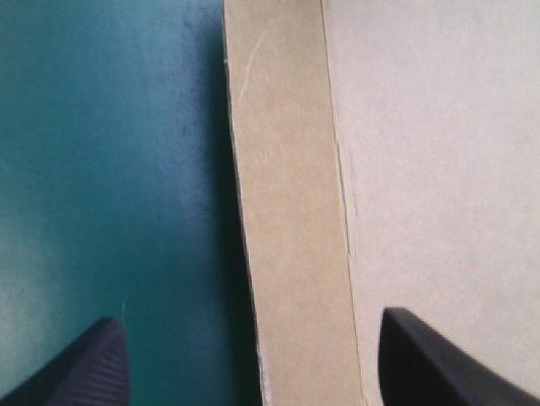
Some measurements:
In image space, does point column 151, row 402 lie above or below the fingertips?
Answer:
Below
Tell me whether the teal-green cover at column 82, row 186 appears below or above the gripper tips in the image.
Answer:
Above
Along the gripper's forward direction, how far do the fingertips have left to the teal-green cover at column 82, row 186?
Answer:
Approx. 14.5 cm
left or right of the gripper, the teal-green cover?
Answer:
Left
